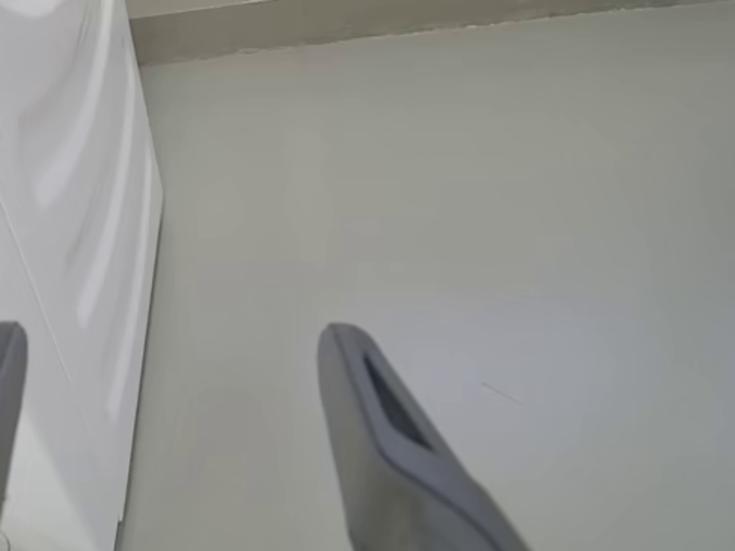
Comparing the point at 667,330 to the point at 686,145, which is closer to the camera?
the point at 667,330

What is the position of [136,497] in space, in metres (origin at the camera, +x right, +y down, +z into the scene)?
(-0.175, 0.172, 0.545)

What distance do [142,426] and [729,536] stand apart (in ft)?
1.37

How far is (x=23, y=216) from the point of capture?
0.35 metres

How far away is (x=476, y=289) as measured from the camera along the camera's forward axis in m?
0.73

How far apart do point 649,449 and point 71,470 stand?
0.42 metres

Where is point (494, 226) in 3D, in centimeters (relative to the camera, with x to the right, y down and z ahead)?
(11.7, -4.8, 79.6)

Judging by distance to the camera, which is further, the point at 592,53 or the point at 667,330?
the point at 592,53

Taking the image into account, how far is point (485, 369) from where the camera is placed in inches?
25.94

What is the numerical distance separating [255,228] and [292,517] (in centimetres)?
34.0

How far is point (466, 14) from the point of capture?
109.9cm

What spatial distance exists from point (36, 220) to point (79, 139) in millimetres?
115

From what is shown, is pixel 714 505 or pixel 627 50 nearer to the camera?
pixel 714 505

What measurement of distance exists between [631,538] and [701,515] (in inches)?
2.02

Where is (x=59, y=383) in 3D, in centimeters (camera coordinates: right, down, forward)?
(-16.9, 6.1, 38.6)

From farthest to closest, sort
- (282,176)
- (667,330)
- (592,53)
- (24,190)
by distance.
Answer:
1. (592,53)
2. (282,176)
3. (667,330)
4. (24,190)

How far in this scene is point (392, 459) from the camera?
0.09 meters

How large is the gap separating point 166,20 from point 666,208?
2.203 ft

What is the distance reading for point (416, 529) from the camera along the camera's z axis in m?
0.08

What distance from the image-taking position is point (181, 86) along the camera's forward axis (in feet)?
3.36

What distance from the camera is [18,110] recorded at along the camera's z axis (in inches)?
13.78

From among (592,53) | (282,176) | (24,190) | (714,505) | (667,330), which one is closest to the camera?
(24,190)

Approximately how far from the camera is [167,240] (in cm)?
77.1
